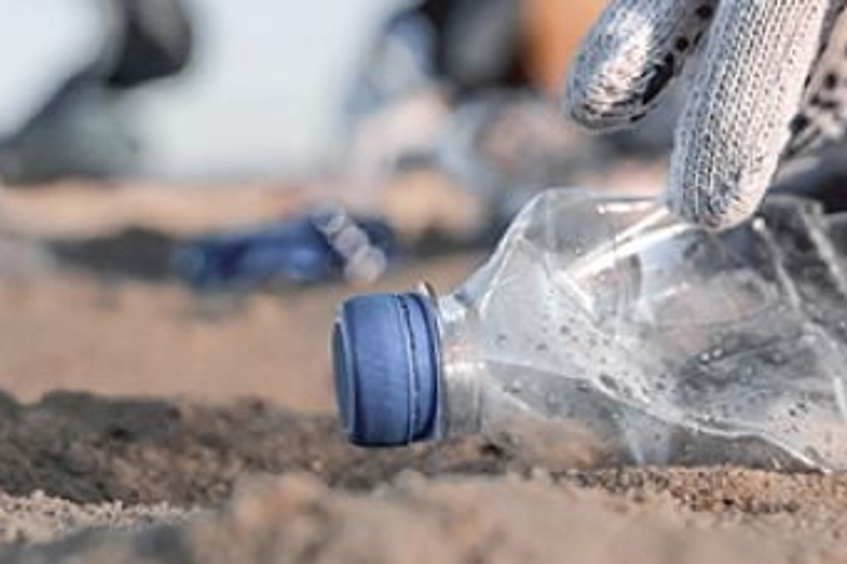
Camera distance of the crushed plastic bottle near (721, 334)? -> 54.5 centimeters.
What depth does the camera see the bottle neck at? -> 50.7 centimeters.
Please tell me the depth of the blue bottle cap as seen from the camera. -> 47.5 centimeters.
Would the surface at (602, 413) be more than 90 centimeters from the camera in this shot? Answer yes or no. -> No.
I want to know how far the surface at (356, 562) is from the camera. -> 35.9 centimeters.
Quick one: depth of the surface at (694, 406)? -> 52.4 centimeters.
